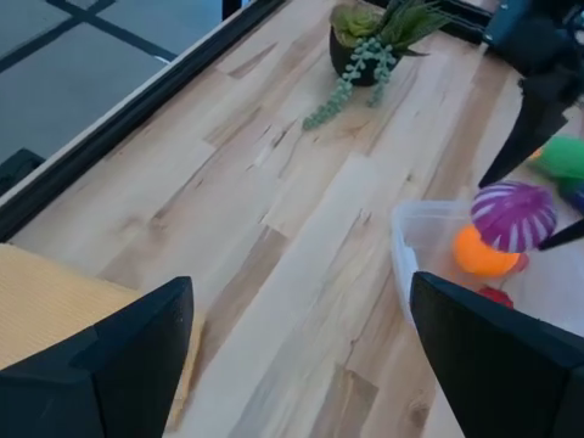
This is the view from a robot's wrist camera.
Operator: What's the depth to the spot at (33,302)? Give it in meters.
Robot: 0.296 meters
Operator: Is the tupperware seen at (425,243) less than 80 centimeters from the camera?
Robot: yep
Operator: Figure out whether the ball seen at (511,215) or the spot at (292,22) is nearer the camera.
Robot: the ball seen at (511,215)
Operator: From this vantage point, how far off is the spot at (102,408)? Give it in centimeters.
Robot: 5.8 centimeters
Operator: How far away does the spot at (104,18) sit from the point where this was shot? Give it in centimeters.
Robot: 201.3 centimeters
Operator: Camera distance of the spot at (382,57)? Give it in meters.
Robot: 0.489 meters
